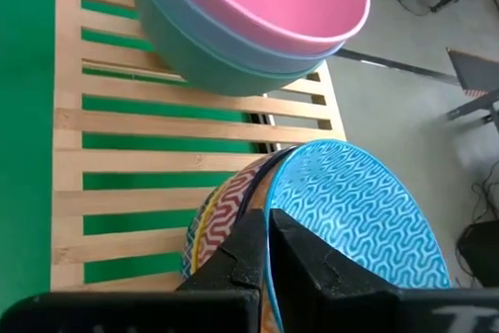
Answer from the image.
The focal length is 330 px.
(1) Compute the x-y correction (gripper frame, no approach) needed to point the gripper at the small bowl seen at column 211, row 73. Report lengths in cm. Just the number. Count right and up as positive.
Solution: [-3.0, 4.4]
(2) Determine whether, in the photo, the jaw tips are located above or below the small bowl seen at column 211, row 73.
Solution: below
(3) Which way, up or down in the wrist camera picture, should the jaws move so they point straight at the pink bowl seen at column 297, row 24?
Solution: up
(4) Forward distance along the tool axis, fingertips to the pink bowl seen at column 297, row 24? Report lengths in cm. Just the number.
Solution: 16.7
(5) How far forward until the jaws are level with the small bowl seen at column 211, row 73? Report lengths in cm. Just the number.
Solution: 11.3
